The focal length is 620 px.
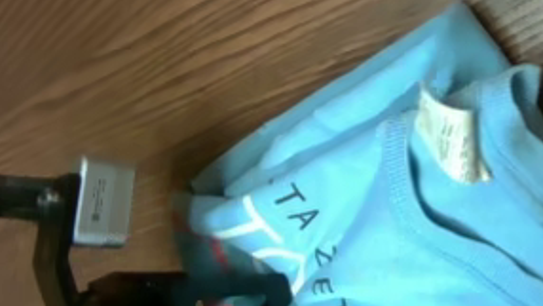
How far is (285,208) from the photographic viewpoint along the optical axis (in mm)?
299

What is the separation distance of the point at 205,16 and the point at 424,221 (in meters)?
0.17

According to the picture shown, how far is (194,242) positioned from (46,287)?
7.9cm

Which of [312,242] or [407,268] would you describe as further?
[312,242]

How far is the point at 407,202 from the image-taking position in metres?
0.26

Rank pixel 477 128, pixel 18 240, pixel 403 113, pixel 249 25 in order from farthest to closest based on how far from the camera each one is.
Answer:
pixel 18 240 → pixel 249 25 → pixel 403 113 → pixel 477 128

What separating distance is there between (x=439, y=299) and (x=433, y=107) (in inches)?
3.51

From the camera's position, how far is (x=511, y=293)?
24.7cm

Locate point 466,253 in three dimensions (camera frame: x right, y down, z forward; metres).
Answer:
(0.082, 0.043, 0.251)

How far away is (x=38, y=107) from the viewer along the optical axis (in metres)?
0.45

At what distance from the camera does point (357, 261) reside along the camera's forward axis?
0.28m

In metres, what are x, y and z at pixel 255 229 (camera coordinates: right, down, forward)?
(-0.006, 0.038, 0.313)

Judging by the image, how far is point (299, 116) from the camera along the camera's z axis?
0.31 meters

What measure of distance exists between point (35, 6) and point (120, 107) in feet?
0.30

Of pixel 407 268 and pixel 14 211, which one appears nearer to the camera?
pixel 407 268

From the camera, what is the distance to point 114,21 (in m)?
0.39

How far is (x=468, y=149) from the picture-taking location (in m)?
0.23

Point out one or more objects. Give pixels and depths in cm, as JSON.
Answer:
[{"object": "shirt", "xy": [490, 263], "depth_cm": 24.8}]
